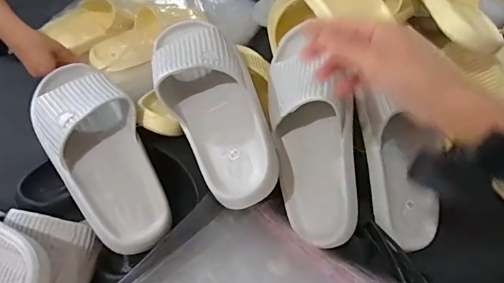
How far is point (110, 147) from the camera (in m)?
0.496
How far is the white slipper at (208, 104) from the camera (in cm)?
53.8
